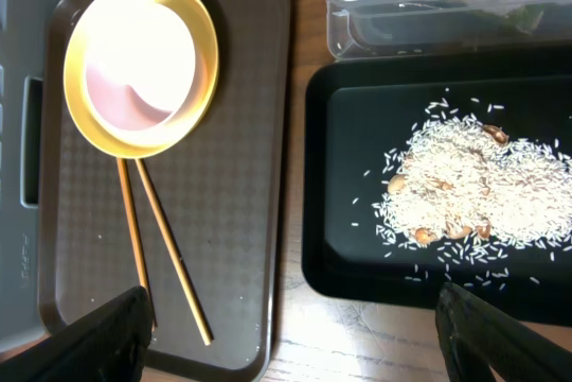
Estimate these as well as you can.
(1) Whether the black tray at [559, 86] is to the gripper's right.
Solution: yes
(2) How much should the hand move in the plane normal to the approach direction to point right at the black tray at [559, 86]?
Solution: right 203mm / up 35mm
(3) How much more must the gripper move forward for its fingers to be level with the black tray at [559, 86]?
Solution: 194mm
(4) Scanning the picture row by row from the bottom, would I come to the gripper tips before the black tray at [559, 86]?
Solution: yes
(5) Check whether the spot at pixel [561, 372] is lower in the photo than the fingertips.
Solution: yes
